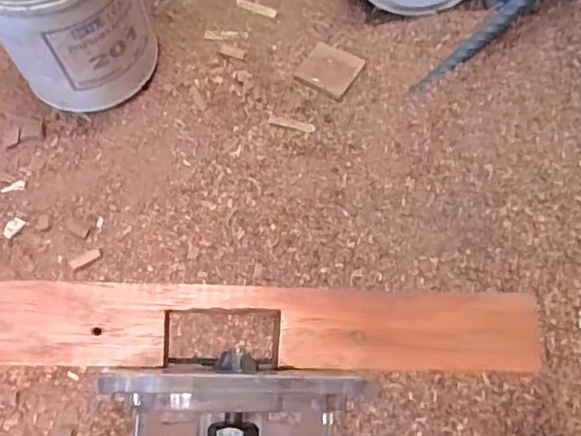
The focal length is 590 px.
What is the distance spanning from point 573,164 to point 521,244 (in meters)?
0.11

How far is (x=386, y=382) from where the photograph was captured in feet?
2.05

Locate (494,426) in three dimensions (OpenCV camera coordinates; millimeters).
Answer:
(209, 214, 606)

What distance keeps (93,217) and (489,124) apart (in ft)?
1.59

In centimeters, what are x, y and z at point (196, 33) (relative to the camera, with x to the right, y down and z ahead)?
(-13.5, -26.5, 84.8)

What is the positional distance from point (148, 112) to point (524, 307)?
644 millimetres

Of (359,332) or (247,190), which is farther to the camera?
(247,190)

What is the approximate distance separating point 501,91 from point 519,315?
1.771ft

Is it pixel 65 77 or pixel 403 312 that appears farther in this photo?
pixel 65 77

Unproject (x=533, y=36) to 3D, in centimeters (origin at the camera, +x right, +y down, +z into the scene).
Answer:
(29.4, -21.9, 71.7)

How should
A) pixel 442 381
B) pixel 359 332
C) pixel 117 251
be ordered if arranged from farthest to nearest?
pixel 117 251, pixel 442 381, pixel 359 332

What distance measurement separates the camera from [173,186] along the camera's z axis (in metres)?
0.73

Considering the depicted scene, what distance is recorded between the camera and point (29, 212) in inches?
28.44

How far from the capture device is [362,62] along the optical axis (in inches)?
31.39

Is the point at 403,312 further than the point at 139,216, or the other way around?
the point at 139,216

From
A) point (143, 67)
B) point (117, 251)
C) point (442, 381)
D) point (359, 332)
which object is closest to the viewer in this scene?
point (359, 332)

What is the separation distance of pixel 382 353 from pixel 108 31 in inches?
22.85

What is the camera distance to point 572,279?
0.66 meters

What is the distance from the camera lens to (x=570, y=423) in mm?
595

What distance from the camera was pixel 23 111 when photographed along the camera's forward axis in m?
0.79

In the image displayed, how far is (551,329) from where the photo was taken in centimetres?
64.2

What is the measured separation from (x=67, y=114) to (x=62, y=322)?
2.058 feet

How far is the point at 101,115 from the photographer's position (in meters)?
0.78
